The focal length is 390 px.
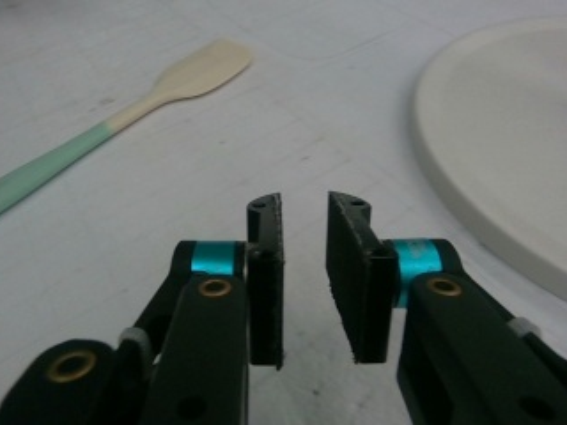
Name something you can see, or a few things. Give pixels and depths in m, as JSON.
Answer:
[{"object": "spatula", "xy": [77, 147], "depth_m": 0.194}]

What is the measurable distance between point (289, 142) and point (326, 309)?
3.57 inches

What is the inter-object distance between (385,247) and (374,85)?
16.9 cm

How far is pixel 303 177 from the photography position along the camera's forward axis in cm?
17.9

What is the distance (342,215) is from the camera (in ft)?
0.290

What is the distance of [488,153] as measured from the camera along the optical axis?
0.167 metres

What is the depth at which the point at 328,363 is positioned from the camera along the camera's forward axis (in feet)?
0.415

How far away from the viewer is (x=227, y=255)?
83mm

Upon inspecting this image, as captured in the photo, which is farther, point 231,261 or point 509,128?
point 509,128

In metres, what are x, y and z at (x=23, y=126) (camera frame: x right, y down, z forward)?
(-0.148, -0.049, 0.212)

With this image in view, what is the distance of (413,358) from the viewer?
0.069 meters

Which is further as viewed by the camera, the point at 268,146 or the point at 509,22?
the point at 509,22

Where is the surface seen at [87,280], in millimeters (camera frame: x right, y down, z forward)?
(-78, 27, 148)

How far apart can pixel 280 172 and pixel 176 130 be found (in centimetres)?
6.6

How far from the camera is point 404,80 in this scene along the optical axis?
0.734 ft

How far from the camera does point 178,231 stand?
0.162 meters

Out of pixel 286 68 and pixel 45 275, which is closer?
pixel 45 275
